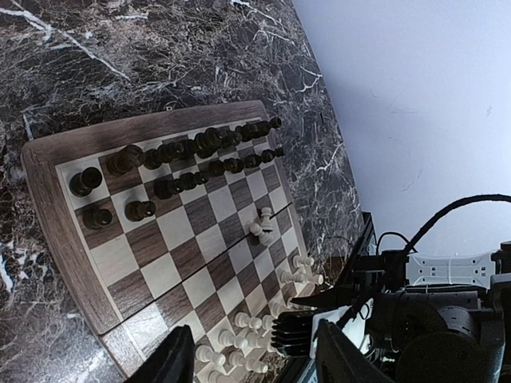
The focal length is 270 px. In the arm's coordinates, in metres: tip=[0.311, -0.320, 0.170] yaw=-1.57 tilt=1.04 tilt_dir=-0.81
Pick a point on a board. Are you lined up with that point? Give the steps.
Board: pixel (188, 265)
Going straight down, the gripper lands at: (115, 295)
Gap right in the picture ≈ 0.068 m
Gap up in the picture ≈ 0.022 m
Picture right, in the arm's axes = (cos(yaw), sin(yaw)) = (cos(-1.57), sin(-1.57)) = (0.001, -1.000)
Picture up, in the arm's axes = (-sin(yaw), cos(yaw)) = (1.000, 0.001)
Move = gap right × picture right + gap up × picture up = 0.068 × (0.001, -1.000) + 0.022 × (1.000, 0.001) = (0.022, -0.068) m
Goal = tip + move = (0.311, -0.320) + (0.022, -0.068) = (0.333, -0.388) m
Length of the move = √(0.022² + (-0.068)²) = 0.071 m
Lined up (within 0.02 m)? 0.071 ≥ 0.02, so no
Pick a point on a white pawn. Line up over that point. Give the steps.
White pawn: pixel (242, 319)
Going straight down, the gripper lands at: (115, 295)
Gap right in the picture ≈ 0.132 m
Gap up in the picture ≈ -0.037 m
Picture right, in the arm's axes = (cos(yaw), sin(yaw)) = (cos(-1.57), sin(-1.57)) = (0.001, -1.000)
Picture up, in the arm's axes = (-sin(yaw), cos(yaw)) = (1.000, 0.001)
Move = gap right × picture right + gap up × picture up = 0.132 × (0.001, -1.000) + (-0.037) × (1.000, 0.001) = (-0.037, -0.132) m
Goal = tip + move = (0.311, -0.320) + (-0.037, -0.132) = (0.274, -0.452) m
Length of the move = √((-0.037)² + (-0.132)²) = 0.137 m
Lined up before the move (within 0.02 m)? 0.137 ≥ 0.02, so no
